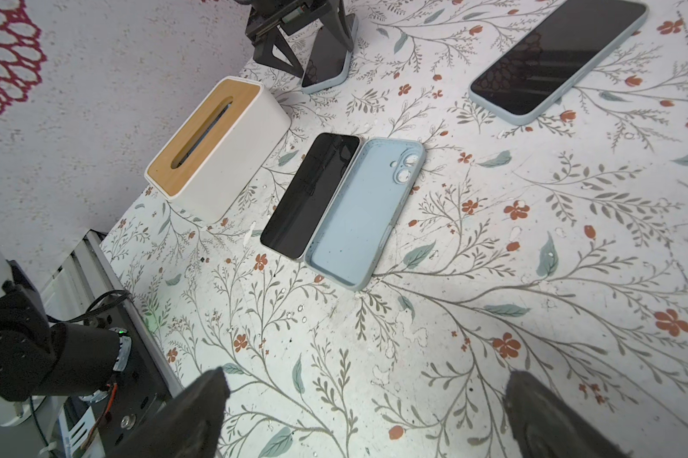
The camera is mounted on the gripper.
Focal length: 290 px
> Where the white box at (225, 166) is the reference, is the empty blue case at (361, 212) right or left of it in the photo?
right
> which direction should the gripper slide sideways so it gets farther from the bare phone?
right
